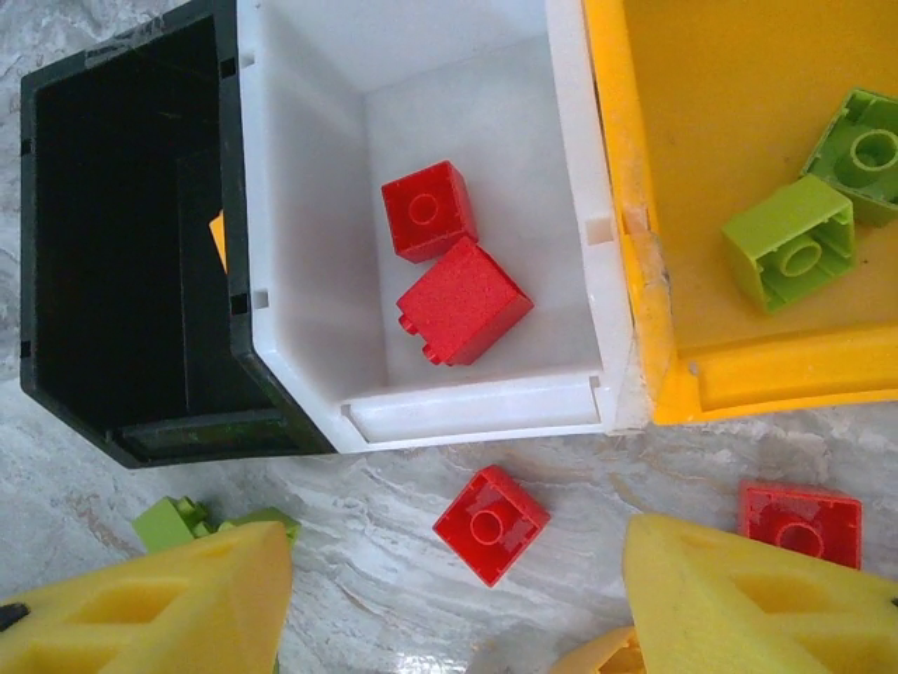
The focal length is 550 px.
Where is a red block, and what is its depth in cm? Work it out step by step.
Pixel: (494, 518)
Edges: (460, 556), (522, 489)
Size in the image = √((522 − 460)² + (556 − 489)²) = 91 px
Physical size ≈ 3.5 cm
Depth = focal length × physical size ÷ size in the image = 550 × 3.5 ÷ 91 = 21.2 cm
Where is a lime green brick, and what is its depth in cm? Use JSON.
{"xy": [790, 245], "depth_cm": 17.1}
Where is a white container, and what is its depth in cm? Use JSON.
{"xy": [366, 91], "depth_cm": 26.3}
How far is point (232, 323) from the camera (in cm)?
18.9
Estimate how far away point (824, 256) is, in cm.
18.1
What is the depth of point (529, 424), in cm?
19.3
